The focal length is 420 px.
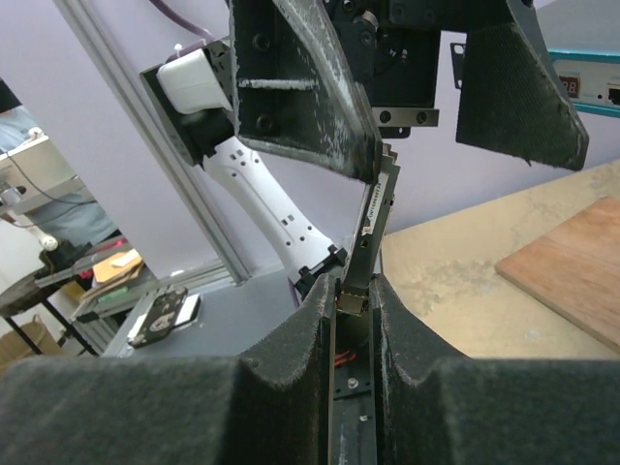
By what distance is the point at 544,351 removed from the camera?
45.3 centimetres

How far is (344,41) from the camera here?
7.04 inches

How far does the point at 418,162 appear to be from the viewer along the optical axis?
2.474 feet

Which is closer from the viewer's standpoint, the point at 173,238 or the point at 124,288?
the point at 173,238

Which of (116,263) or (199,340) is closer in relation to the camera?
(199,340)

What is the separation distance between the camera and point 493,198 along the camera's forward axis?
771 millimetres

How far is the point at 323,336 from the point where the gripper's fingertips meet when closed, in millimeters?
49

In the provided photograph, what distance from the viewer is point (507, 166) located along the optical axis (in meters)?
0.74

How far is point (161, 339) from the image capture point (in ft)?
2.69

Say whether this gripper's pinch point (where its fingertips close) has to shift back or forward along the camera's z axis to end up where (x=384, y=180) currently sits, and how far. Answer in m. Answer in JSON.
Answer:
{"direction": "back", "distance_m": 0.022}

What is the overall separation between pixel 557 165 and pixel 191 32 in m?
0.65

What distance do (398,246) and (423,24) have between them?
1.977 feet

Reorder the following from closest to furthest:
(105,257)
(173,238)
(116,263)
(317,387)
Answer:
(317,387)
(173,238)
(116,263)
(105,257)

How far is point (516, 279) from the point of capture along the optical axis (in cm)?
55.1

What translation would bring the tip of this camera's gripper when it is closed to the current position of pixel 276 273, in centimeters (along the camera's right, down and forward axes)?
(-7.9, 5.5, 71.1)

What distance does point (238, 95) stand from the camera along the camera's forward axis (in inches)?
6.59

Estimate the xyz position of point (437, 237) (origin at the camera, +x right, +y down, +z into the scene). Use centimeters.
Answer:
(22.9, 1.0, 73.4)

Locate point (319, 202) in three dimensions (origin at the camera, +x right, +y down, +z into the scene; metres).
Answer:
(0.020, -0.057, 0.828)

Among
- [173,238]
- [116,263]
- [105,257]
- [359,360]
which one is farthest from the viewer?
[105,257]

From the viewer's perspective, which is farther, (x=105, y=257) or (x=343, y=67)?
(x=105, y=257)

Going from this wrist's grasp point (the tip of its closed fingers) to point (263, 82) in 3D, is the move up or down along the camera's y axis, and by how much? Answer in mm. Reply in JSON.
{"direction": "up", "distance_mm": 84}

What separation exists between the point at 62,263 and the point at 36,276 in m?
0.21

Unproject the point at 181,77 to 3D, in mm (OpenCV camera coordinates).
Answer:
(-132, -161, 457)

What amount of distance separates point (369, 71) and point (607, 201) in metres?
0.60

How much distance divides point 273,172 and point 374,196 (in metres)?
0.69

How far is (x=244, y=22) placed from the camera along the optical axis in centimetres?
16.1

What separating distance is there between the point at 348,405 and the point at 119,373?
1.719 feet
